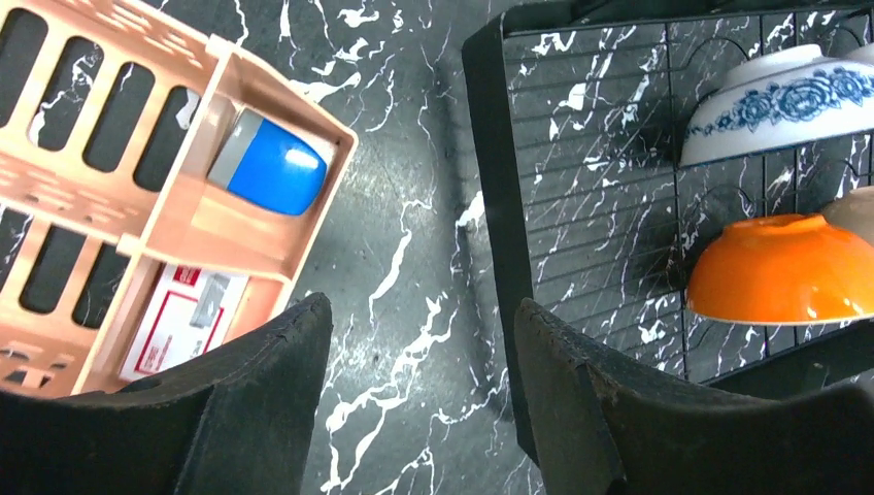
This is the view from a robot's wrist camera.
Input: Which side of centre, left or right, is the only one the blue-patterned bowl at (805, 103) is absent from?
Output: left
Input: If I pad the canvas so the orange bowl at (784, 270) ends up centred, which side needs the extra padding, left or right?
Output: right
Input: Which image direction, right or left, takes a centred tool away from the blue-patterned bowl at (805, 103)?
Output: left
